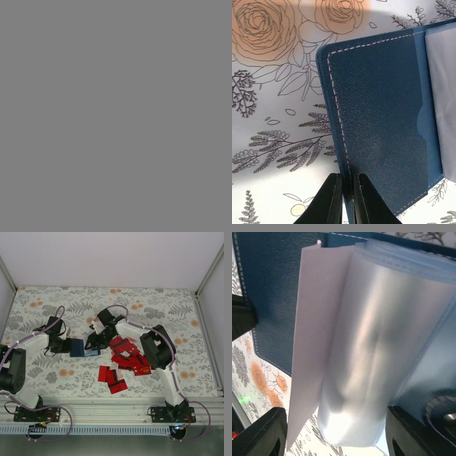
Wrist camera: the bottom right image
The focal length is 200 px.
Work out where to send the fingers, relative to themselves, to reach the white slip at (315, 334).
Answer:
0.4 inches left, then 1.5 inches up, then 0.3 inches forward
